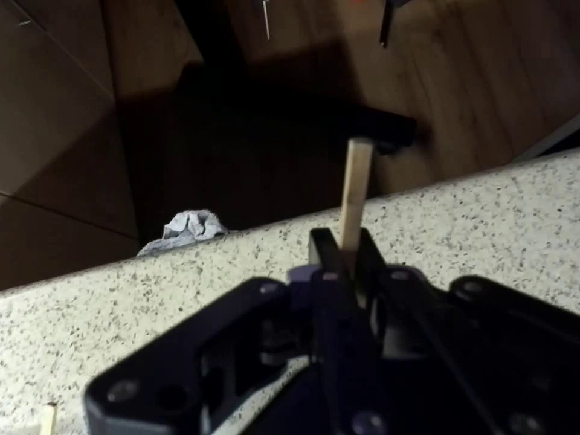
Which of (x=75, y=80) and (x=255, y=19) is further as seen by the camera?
(x=255, y=19)

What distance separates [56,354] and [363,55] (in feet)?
3.888

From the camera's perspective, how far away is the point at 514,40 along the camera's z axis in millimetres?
1280

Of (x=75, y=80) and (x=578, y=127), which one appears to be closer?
(x=578, y=127)

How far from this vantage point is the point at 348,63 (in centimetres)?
130.3

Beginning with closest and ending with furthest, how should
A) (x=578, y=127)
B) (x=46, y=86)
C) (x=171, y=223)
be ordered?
1. (x=171, y=223)
2. (x=578, y=127)
3. (x=46, y=86)

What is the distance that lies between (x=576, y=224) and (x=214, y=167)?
101.5cm

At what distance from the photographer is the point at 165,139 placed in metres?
1.277

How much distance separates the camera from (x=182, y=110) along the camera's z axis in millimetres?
1297

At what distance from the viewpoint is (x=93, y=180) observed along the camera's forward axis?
951 mm

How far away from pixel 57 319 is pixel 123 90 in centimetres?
110.5

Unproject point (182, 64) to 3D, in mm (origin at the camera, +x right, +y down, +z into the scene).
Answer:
(-326, -463, 1327)

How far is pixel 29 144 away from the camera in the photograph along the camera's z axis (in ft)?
2.407

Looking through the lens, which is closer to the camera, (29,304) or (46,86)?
(29,304)

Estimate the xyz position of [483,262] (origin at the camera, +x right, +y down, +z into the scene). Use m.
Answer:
(0.148, 0.035, 0.351)

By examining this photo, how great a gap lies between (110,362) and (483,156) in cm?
113.8

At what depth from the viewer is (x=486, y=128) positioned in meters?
1.243

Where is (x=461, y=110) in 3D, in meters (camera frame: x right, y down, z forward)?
(0.471, -0.296, 1.256)

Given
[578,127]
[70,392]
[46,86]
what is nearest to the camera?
[70,392]

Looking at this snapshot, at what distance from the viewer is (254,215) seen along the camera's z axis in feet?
4.029

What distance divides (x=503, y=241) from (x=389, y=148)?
90.6 cm

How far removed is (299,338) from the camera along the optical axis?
0.406ft

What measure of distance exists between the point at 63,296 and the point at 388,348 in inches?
12.74
